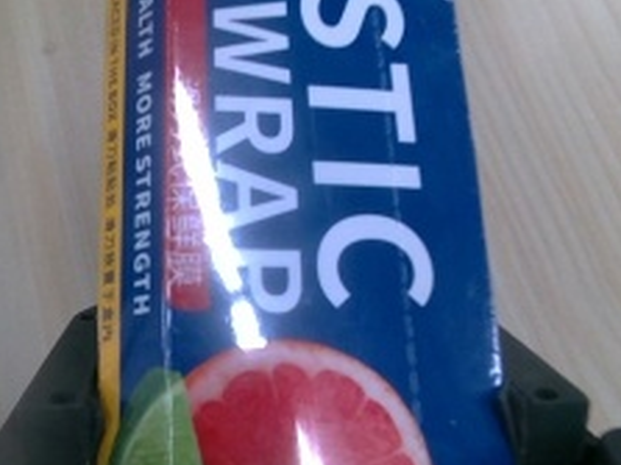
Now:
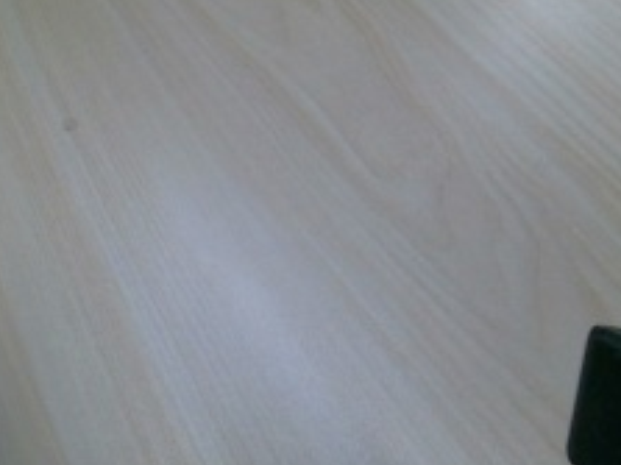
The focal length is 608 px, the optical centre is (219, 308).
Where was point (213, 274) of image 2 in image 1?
hidden
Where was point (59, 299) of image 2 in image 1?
[9, 224]
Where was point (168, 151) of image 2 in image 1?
hidden
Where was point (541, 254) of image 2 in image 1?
hidden
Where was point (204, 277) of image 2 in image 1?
hidden
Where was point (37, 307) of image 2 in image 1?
out of view
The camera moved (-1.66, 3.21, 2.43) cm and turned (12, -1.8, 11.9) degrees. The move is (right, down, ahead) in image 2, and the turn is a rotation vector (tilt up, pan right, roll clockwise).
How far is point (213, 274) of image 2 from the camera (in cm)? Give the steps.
Same point in image 1: hidden, so can't triangulate
Estimated depth ≈ 18.4 cm
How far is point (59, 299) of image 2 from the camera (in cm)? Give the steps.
Same point in image 1: (9, 224)
Lens distortion: small
With the camera's turn undone = (9, 224) rotated by (-12, 1.8, -11.9) degrees = (31, 394)
Disparity in y = 394 - 299 = 95 px
Pixels from centre = 394 - 308 = 86 px
Depth = (focal length · move down - pixels from centre · move ahead) / disparity = (608 · 3.21 - 86 · 2.43) / 95 = (1951.68 - 208.98) / 95 = 1742.7 / 95 = 18.3 cm
